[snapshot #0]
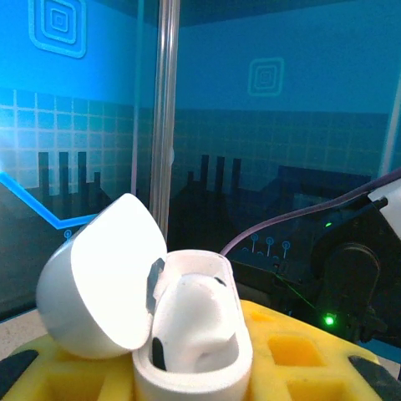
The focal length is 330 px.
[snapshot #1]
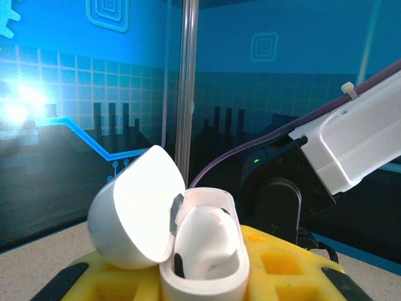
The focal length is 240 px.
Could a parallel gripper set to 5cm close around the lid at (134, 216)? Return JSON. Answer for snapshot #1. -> {"estimate": true}
